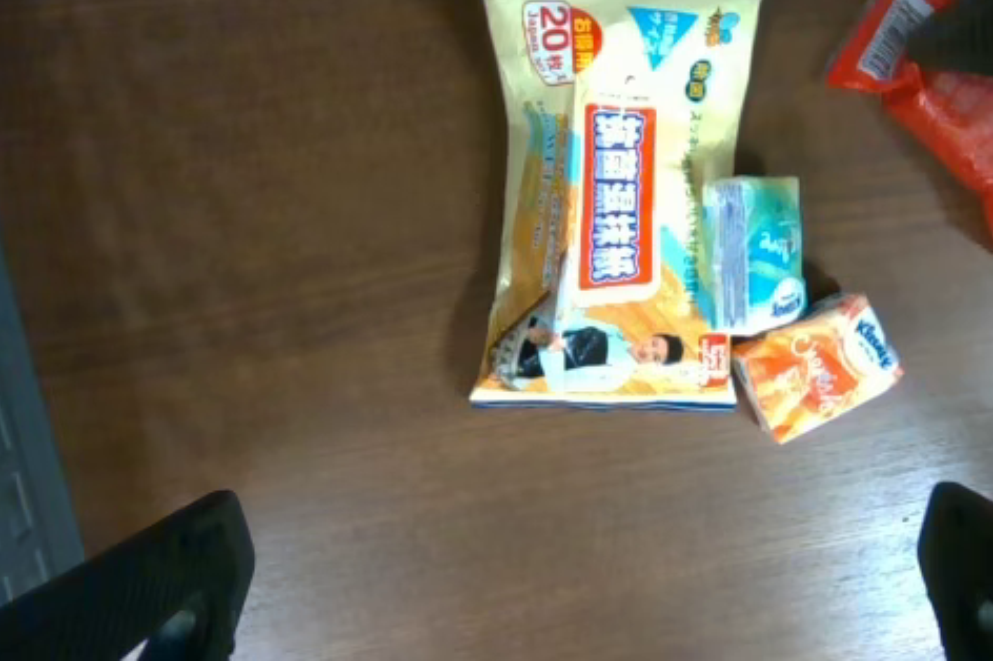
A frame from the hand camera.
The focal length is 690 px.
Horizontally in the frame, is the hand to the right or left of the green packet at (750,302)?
left
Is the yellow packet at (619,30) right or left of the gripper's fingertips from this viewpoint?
right
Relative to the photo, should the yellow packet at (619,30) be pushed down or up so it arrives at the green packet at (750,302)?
down
